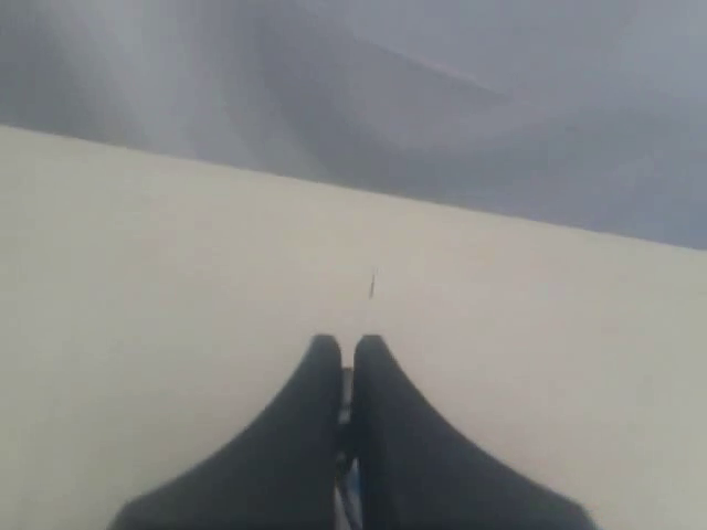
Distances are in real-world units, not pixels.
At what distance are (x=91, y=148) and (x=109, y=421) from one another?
0.155 meters

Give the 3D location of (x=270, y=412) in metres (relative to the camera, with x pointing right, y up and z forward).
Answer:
(-0.012, -0.026, 0.082)

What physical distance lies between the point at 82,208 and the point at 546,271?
0.962ft

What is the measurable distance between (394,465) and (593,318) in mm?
341

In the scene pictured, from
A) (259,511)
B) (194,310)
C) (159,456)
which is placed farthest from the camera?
(194,310)

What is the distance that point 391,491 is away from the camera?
0.200 feet

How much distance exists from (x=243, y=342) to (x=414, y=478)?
0.730ft

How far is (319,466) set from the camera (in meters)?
0.067

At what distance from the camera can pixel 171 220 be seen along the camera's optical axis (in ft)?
0.989

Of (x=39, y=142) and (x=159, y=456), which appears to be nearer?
(x=159, y=456)

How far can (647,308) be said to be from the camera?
1.285 ft

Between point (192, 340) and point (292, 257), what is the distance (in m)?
0.075

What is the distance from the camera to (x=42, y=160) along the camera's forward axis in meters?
0.296

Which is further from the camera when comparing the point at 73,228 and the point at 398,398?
the point at 73,228

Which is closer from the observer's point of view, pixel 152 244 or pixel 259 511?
pixel 259 511

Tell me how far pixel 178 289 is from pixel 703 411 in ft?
1.099

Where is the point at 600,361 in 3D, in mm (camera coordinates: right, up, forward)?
(158, -77, 349)

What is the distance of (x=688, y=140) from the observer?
0.578 m

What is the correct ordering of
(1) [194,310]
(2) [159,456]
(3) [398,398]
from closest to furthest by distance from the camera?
(3) [398,398] → (2) [159,456] → (1) [194,310]

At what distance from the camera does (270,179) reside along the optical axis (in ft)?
1.117

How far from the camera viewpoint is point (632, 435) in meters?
0.324

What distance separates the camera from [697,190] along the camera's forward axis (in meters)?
0.641

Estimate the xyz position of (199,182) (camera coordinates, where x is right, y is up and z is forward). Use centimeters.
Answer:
(-9.0, 3.4, 32.2)
